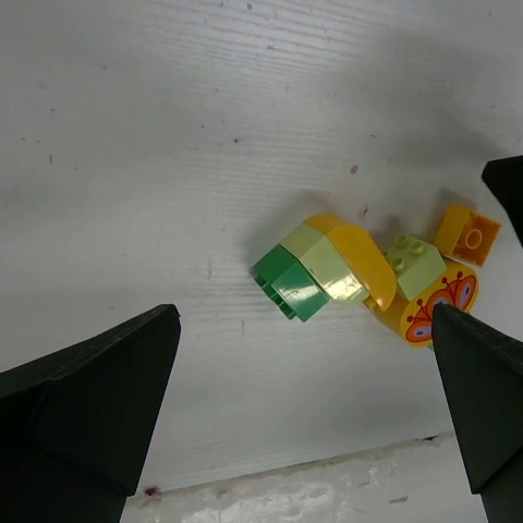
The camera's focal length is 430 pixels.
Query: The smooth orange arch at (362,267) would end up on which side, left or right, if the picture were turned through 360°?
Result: right
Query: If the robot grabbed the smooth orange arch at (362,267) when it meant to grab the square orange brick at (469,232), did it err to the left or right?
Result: left
